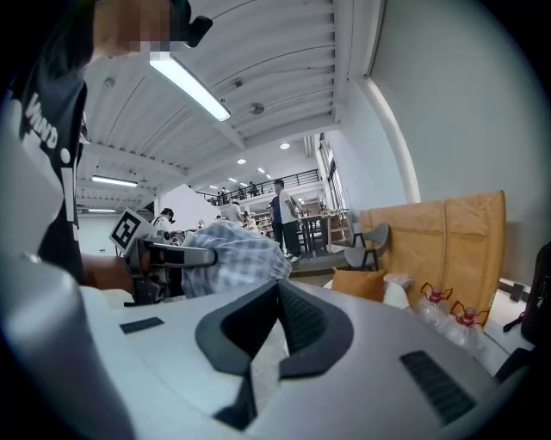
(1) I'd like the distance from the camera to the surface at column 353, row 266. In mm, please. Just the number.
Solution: 1282
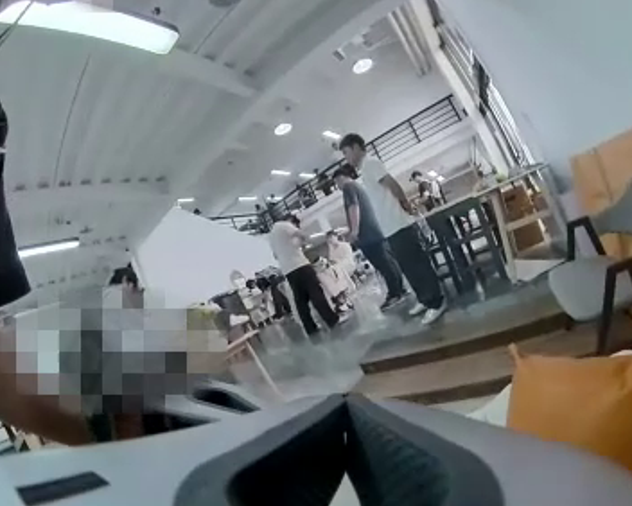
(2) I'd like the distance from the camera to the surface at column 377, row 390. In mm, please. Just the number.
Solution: 1684
